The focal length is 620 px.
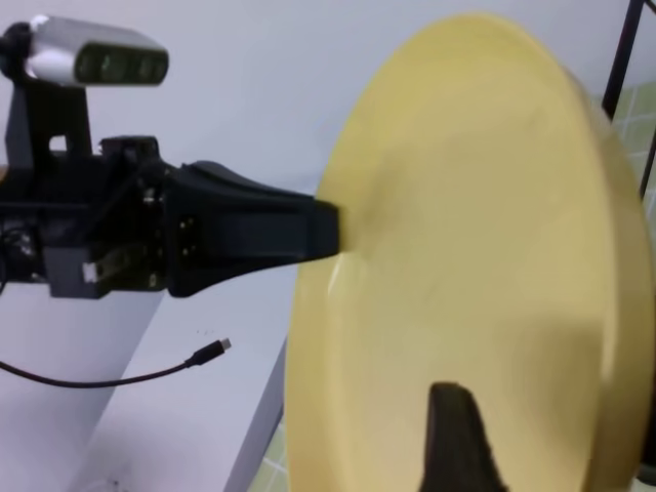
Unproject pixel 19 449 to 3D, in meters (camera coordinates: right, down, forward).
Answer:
(-0.408, 0.255, 0.864)

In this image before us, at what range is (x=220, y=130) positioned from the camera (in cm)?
77.0

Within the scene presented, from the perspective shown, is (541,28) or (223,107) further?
(223,107)

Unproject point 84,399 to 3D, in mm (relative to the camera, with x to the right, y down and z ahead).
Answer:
(-329, 191, 891)

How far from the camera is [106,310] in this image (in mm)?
886

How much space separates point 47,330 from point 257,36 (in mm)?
492

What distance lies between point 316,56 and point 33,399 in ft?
1.942

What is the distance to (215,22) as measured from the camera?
65.0 cm

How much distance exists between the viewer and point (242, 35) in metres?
0.660

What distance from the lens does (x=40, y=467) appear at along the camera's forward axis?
2.897 ft

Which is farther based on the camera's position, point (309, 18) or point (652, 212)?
point (309, 18)

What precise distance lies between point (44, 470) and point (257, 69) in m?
0.629

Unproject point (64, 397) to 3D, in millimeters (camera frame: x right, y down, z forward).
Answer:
(-353, 186, 877)

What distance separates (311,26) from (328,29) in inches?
0.71

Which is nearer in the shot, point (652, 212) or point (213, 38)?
point (652, 212)

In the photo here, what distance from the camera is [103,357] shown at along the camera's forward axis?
35.40 inches

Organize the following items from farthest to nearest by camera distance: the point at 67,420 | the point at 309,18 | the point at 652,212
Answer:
the point at 67,420 → the point at 309,18 → the point at 652,212

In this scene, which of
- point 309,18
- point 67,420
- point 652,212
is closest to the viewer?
point 652,212

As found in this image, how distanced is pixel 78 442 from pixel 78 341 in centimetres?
14.8

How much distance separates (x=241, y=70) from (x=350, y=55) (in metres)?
0.126

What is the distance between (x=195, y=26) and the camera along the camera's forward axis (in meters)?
0.657

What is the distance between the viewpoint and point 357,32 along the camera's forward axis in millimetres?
629

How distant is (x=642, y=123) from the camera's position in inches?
19.74
